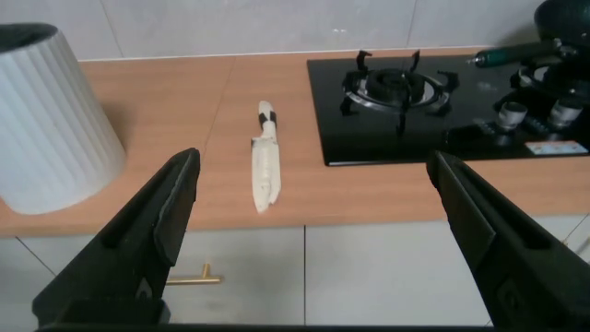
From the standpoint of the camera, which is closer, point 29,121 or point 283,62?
point 29,121

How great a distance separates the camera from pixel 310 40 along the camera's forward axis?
830 mm

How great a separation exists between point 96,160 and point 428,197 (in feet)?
1.487

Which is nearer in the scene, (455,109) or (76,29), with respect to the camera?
(455,109)

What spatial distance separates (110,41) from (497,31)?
1080 mm

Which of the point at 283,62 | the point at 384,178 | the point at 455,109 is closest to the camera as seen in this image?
the point at 384,178

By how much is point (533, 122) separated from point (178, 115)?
658 millimetres

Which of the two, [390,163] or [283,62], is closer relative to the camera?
[390,163]

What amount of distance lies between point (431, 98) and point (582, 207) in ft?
0.980

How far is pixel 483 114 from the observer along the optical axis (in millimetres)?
562

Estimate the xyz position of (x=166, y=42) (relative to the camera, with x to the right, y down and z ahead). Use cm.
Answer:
(-34.8, -33.7, 81.1)

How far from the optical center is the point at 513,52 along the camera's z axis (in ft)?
1.860

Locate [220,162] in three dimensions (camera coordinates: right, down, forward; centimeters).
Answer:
(-11.3, -0.5, 46.3)

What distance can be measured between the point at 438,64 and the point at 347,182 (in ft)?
1.624

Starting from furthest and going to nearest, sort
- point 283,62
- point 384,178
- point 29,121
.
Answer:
point 283,62 → point 384,178 → point 29,121

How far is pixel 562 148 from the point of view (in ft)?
1.588

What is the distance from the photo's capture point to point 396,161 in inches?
18.11

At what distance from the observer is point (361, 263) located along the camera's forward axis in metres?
0.516

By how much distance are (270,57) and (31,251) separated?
0.633 m

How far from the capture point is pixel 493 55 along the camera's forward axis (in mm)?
552

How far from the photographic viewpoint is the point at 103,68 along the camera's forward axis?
2.484 ft

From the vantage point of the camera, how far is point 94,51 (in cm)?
81.9

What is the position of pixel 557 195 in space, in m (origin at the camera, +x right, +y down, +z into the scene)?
(0.367, 0.041, 0.414)
